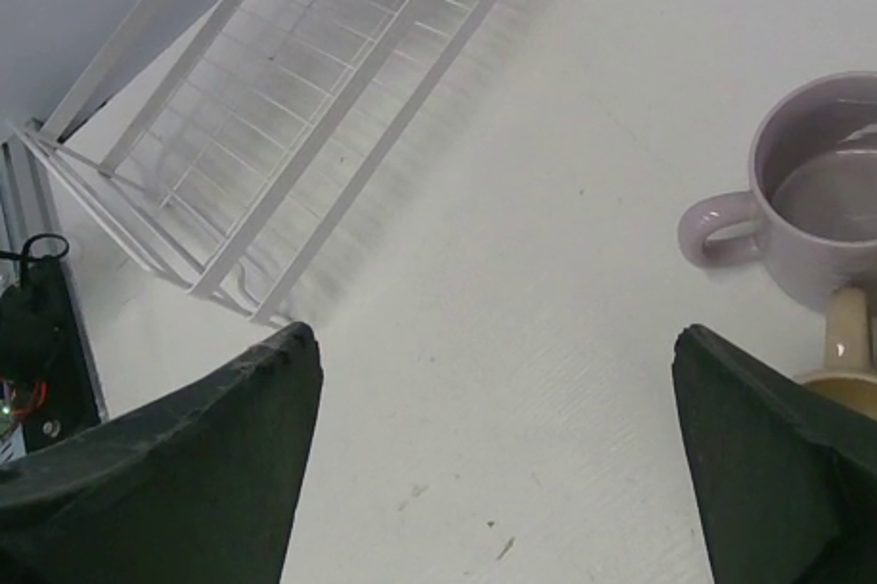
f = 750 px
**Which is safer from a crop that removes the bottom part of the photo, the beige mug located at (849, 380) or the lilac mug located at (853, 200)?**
the lilac mug

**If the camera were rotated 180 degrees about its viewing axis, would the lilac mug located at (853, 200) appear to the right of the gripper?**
no

